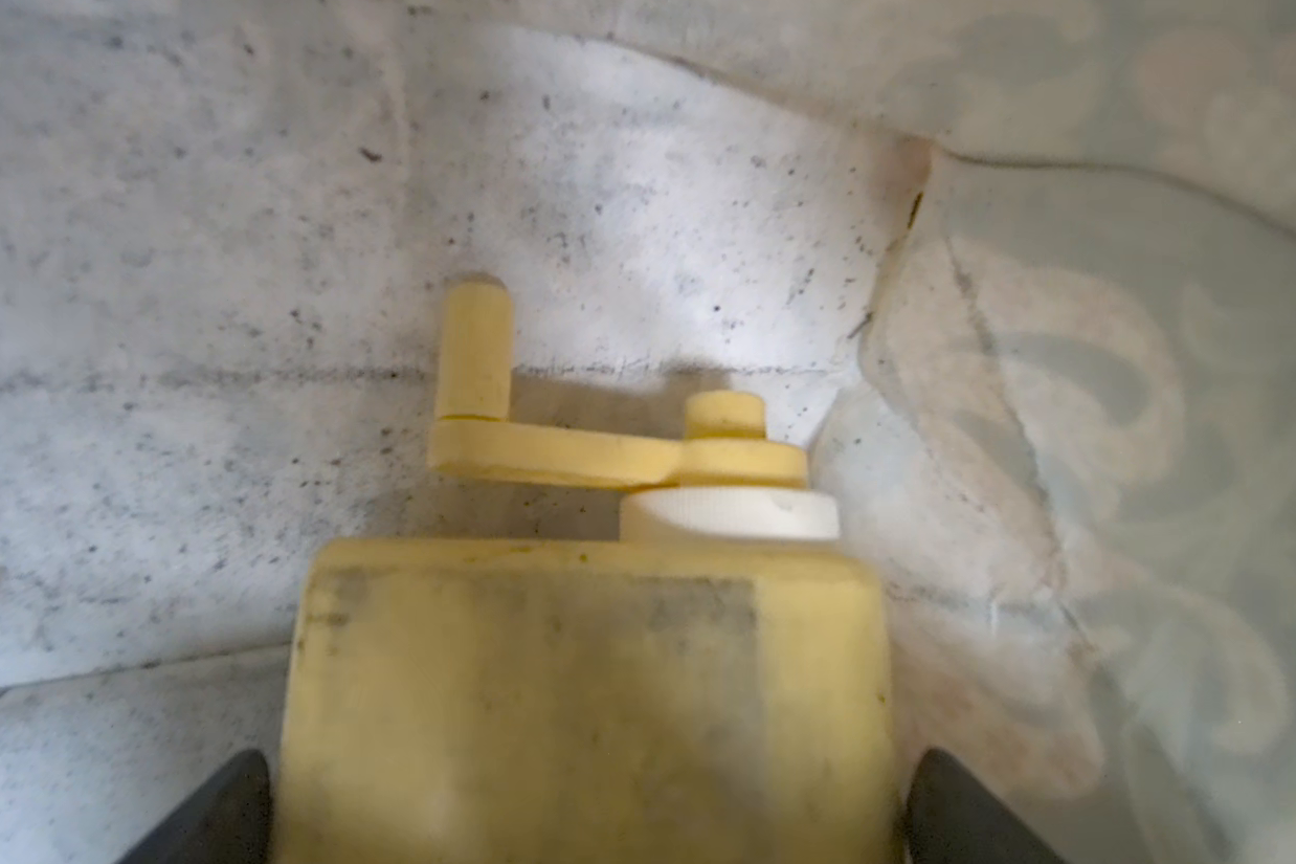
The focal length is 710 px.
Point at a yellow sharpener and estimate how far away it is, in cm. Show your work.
Pixel: (586, 787)
Endpoints: (292, 662), (887, 662)
Span in the image = 887 - 292 = 595 px
Actual span ~ 7.9 cm
Depth = focal length * actual span / span in the image = 710 * 7.9 / 595 = 9.4 cm
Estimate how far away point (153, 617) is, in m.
0.115
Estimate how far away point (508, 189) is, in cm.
12.3
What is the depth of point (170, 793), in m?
0.116
